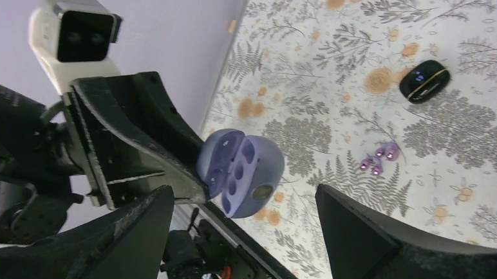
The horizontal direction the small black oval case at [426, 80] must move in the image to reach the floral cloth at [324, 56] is left.
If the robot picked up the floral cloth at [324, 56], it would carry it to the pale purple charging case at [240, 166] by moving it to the left in the frame.
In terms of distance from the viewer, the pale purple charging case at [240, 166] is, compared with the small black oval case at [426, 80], closer.
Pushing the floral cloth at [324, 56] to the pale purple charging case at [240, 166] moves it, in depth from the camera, closer
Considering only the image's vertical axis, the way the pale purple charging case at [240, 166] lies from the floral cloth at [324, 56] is down.
